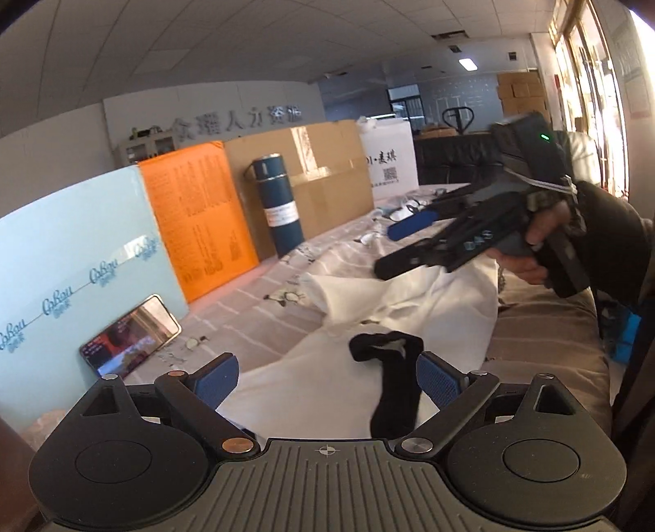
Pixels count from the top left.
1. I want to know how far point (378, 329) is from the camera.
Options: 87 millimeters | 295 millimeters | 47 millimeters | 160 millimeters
295 millimeters
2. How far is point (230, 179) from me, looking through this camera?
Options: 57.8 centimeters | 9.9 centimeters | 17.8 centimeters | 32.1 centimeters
57.8 centimeters
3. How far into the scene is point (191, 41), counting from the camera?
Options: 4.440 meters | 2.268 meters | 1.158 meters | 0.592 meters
2.268 meters
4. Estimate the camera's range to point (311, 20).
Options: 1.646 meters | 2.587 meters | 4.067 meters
2.587 meters
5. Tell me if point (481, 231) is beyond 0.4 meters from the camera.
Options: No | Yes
No
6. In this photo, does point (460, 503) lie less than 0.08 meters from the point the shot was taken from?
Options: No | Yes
Yes
